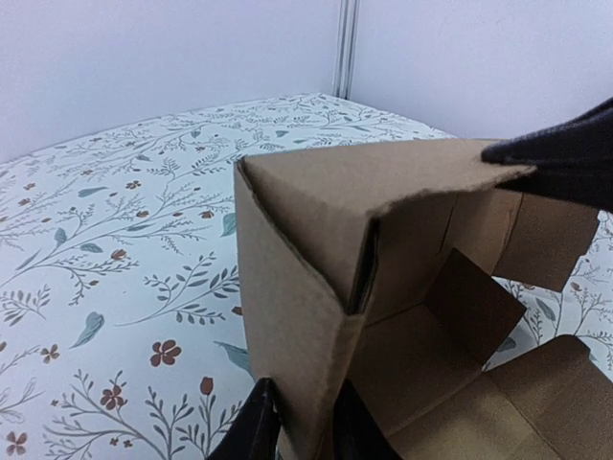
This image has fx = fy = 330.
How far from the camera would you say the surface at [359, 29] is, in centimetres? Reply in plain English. From the lens, the surface at [359, 29] is about 65.2 cm away.
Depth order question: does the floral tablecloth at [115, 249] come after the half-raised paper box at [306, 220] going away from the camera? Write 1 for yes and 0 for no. 1
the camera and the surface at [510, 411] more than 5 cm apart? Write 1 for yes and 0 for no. 1
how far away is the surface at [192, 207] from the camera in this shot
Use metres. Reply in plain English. The distance between the lens and the surface at [192, 207] is 0.262 m.
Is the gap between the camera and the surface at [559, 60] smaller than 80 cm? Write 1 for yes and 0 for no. 1
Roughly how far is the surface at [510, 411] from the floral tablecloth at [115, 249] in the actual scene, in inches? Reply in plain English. Taking depth into account, the surface at [510, 411] and the floral tablecloth at [115, 249] are 10.4 in apart.
